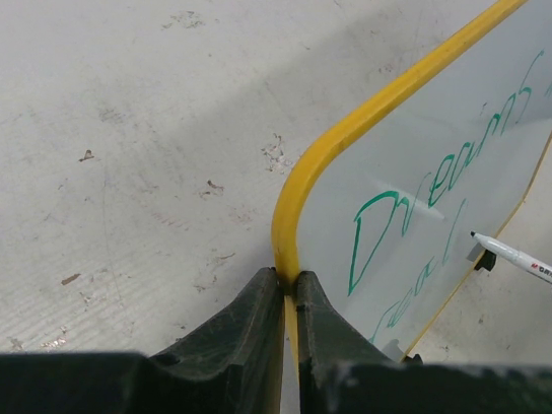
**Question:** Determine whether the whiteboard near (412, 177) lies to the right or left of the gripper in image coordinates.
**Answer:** right

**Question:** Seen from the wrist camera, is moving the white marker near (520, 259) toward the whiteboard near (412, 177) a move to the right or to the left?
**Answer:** left

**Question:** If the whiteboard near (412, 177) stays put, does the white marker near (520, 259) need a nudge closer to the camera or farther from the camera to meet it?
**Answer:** closer

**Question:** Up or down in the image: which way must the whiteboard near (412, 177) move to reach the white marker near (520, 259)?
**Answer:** down

